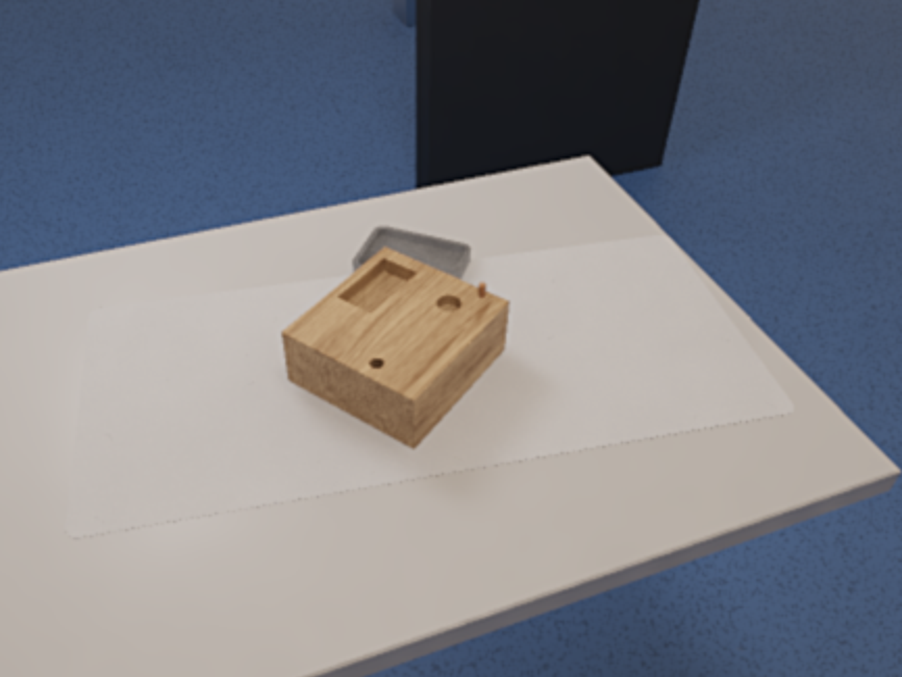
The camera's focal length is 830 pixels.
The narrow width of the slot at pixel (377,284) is 1.5 inches.
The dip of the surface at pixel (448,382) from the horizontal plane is 89°.
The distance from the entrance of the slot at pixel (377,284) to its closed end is 0.6 inches.
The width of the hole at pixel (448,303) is 0.9 inches.
